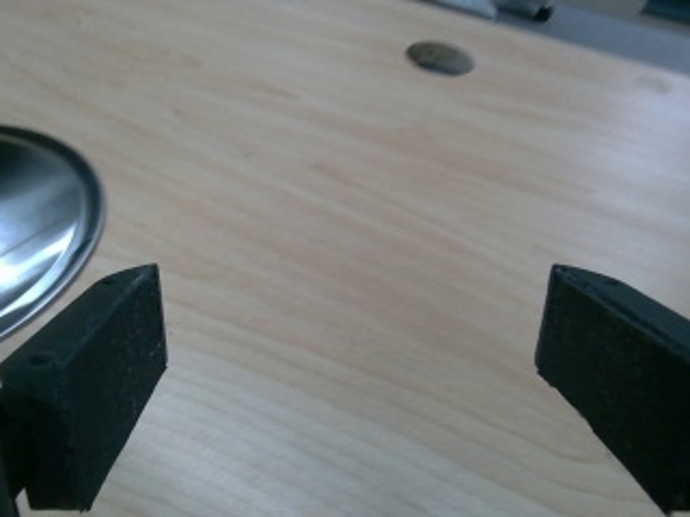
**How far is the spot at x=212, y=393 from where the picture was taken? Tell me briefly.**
Around 163 mm.

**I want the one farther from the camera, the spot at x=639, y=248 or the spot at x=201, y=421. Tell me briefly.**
The spot at x=639, y=248 is farther.

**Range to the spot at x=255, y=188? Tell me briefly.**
Around 232 mm.

